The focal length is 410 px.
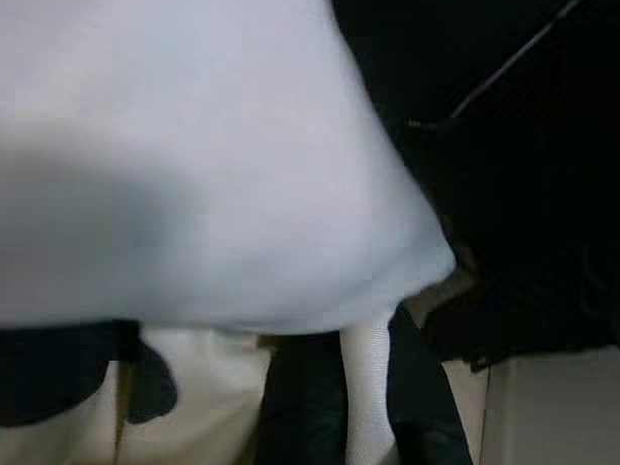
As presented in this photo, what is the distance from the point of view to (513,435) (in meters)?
0.905

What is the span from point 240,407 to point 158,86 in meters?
0.059

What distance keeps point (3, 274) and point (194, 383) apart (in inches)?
1.48

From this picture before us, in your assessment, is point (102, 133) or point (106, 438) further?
point (106, 438)

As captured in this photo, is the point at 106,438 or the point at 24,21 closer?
the point at 24,21

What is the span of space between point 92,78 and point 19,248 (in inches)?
1.06

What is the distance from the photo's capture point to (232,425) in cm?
8.0

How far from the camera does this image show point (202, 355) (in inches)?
3.13

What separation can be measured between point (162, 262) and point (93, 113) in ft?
0.083

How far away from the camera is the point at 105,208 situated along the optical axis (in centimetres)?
5.9

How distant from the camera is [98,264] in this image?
0.208ft

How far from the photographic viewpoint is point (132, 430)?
81 mm

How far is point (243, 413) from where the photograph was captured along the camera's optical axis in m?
0.079

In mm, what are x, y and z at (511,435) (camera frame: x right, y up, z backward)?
(443, -446, -908)

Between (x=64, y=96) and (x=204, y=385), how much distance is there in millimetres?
56

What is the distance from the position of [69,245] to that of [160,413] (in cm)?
3.7

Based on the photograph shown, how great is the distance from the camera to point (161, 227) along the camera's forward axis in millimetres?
65

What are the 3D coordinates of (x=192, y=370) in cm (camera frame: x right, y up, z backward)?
(-2.3, -2.7, -8.0)

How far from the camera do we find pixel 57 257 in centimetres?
6.1

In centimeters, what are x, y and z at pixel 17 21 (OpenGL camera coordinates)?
(-3.7, 2.7, -5.2)
